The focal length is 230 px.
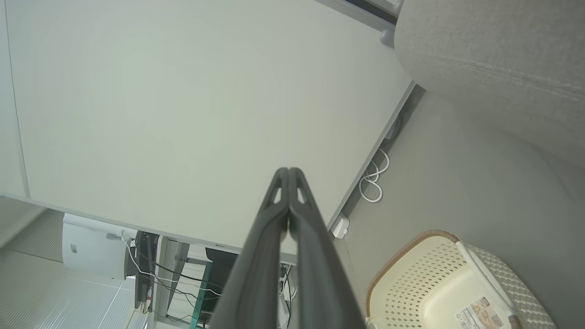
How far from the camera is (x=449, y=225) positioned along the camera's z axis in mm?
533

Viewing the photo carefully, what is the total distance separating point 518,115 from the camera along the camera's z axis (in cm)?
19.3

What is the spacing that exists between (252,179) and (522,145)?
29.05 inches

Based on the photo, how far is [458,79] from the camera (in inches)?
9.63

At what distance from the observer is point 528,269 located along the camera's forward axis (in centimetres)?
36.5

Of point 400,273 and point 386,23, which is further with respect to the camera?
point 386,23

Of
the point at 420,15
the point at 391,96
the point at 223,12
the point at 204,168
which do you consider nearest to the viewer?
the point at 420,15

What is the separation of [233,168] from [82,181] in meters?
0.548

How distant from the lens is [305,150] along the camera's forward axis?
0.788 m

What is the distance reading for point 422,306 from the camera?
0.519 meters

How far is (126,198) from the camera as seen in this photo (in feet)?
2.722

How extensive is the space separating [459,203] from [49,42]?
1.154 metres

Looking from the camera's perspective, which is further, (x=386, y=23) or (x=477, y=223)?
(x=386, y=23)

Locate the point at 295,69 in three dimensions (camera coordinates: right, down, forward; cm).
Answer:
(1.7, -27.7, 65.9)

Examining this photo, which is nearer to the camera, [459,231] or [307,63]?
[459,231]

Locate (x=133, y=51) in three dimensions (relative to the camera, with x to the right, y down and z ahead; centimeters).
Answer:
(-43.3, -30.8, 60.3)

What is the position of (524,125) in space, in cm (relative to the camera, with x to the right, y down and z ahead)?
(22.0, -3.5, 19.8)

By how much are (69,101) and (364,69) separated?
0.903m

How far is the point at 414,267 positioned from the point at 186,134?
734mm

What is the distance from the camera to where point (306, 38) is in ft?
2.038

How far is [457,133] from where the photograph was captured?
581 millimetres

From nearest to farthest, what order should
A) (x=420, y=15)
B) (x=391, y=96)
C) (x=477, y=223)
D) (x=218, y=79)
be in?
(x=420, y=15) < (x=477, y=223) < (x=218, y=79) < (x=391, y=96)

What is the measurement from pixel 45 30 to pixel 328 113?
0.829m
